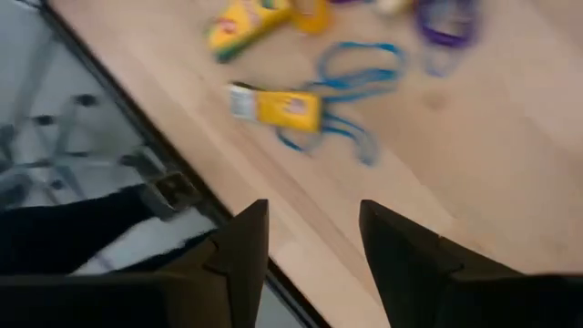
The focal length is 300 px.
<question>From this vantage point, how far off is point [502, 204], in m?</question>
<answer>0.250 meters</answer>
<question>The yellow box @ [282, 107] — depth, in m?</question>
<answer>0.273 meters</answer>
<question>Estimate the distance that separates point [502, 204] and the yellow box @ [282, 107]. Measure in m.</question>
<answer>0.208 meters</answer>
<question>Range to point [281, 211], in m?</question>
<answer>0.330 meters</answer>
